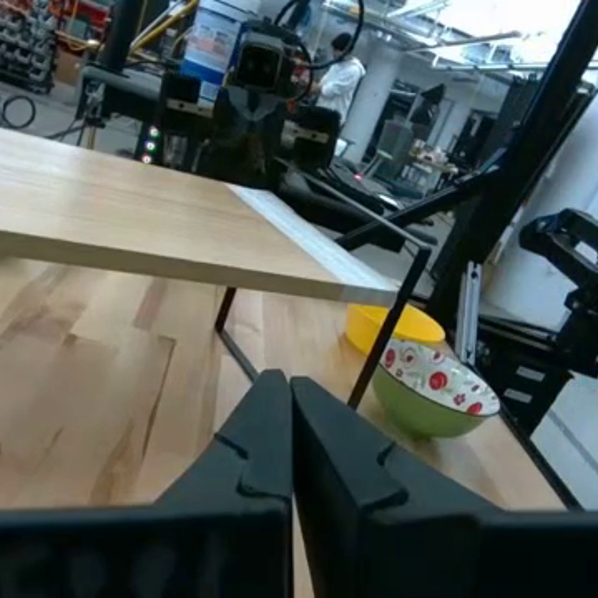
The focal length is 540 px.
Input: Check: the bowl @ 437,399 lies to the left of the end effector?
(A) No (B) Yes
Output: (A) No
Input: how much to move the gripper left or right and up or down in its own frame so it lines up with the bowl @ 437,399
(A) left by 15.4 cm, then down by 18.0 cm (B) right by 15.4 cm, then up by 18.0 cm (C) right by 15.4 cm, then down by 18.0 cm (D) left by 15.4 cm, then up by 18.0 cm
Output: (C) right by 15.4 cm, then down by 18.0 cm
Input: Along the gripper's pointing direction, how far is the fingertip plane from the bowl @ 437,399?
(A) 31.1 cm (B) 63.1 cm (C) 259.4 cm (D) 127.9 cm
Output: (A) 31.1 cm
